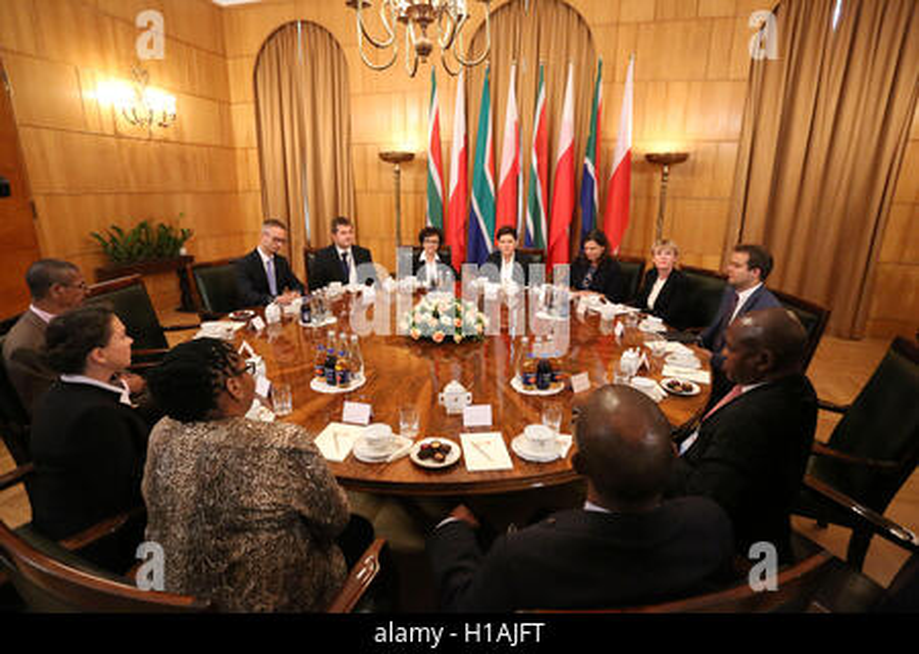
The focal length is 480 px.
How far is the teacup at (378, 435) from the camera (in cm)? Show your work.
Opposite edges: (362, 436), (393, 436)
Actual size ≈ 10.8 cm
Size in the image = 393 - 362 = 31 px
Distance = focal length × actual size / size in the image = 480 × 10.8 / 31 = 167.2 cm
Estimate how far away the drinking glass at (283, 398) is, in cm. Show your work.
Opposite edges: (281, 384), (281, 416)
Actual size ≈ 12.8 cm
Size in the image = 416 - 384 = 32 px
Distance = focal length × actual size / size in the image = 480 × 12.8 / 32 = 192.0 cm
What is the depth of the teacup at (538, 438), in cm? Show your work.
Opposite edges: (523, 435), (558, 435)
Actual size ≈ 12.0 cm
Size in the image = 558 - 523 = 35 px
Distance = focal length × actual size / size in the image = 480 × 12.0 / 35 = 164.6 cm
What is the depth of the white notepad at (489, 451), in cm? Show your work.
Opposite edges: (462, 453), (509, 453)
Actual size ≈ 16.5 cm
Size in the image = 509 - 462 = 47 px
Distance = focal length × actual size / size in the image = 480 × 16.5 / 47 = 168.5 cm
